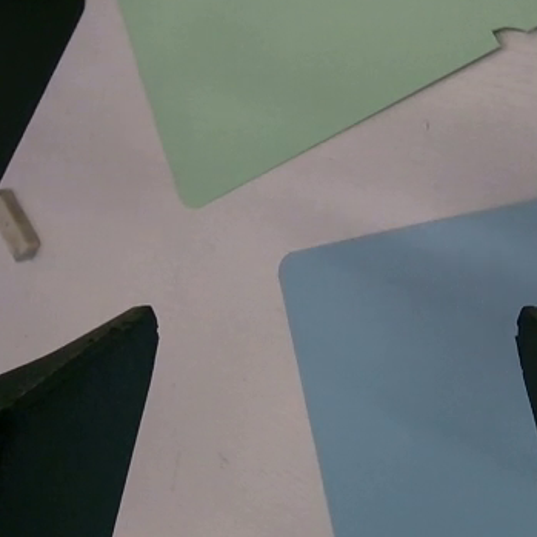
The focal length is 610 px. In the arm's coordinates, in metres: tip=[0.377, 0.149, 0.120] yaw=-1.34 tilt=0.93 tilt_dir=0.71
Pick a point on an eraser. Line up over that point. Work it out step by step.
Eraser: pixel (13, 225)
Where the gripper would land: (499, 266)
Gap right in the picture: about -0.351 m
Gap up in the picture: about 0.013 m
Picture right, in the arm's axes = (cos(yaw), sin(yaw)) = (cos(-1.34), sin(-1.34)) = (0.229, -0.973)
Picture up, in the arm's axes = (-sin(yaw), cos(yaw)) = (0.973, 0.229)
Move = gap right * picture right + gap up * picture up = -0.351 * (0.229, -0.973) + 0.013 * (0.973, 0.229) = (-0.068, 0.344) m
Goal = tip + move = (0.377, 0.149) + (-0.068, 0.344) = (0.309, 0.493) m
Distance to move = sqrt((-0.068)^2 + 0.344^2) = 0.351 m
Lined up before the move (within 0.02 m)? 0.351 >= 0.02, so no
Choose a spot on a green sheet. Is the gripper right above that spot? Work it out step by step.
Green sheet: pixel (397, 8)
Where the gripper would land: (499, 266)
Gap right in the picture: about -0.045 m
Gap up in the picture: about 0.115 m
Picture right, in the arm's axes = (cos(yaw), sin(yaw)) = (cos(-1.34), sin(-1.34)) = (0.229, -0.973)
Picture up, in the arm's axes = (-sin(yaw), cos(yaw)) = (0.973, 0.229)
Move = gap right * picture right + gap up * picture up = -0.045 * (0.229, -0.973) + 0.115 * (0.973, 0.229) = (0.102, 0.070) m
Goal = tip + move = (0.377, 0.149) + (0.102, 0.070) = (0.479, 0.219) m
Distance to move = sqrt(0.102^2 + 0.070^2) = 0.124 m
Lined up (within 0.02 m)? 0.124 >= 0.02, so no
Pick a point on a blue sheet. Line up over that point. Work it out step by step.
Blue sheet: pixel (459, 346)
Where the gripper would land: (499, 266)
Gap right in the picture: about -0.018 m
Gap up in the picture: about -0.038 m
Picture right, in the arm's axes = (cos(yaw), sin(yaw)) = (cos(-1.34), sin(-1.34)) = (0.229, -0.973)
Picture up, in the arm's axes = (-sin(yaw), cos(yaw)) = (0.973, 0.229)
Move = gap right * picture right + gap up * picture up = -0.018 * (0.229, -0.973) + (-0.038) * (0.973, 0.229) = (-0.041, 0.009) m
Goal = tip + move = (0.377, 0.149) + (-0.041, 0.009) = (0.336, 0.158) m
Distance to move = sqrt((-0.041)^2 + 0.009^2) = 0.042 m
Lined up before the move (within 0.02 m)? 0.042 >= 0.02, so no
